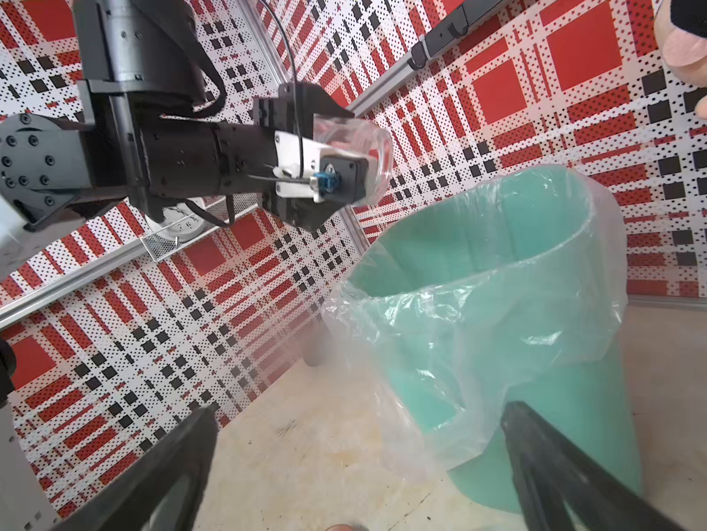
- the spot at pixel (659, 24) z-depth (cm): 25.8
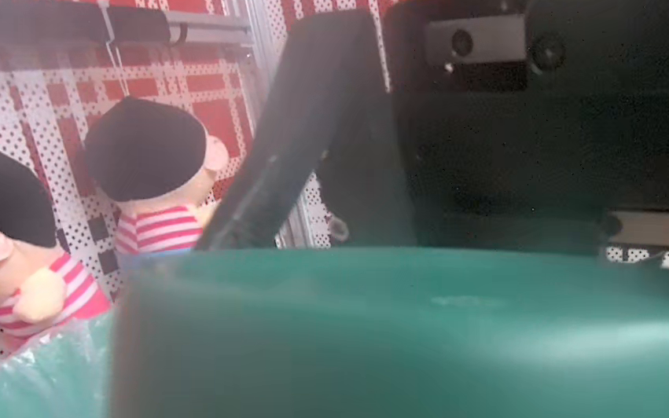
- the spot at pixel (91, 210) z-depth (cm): 62.0
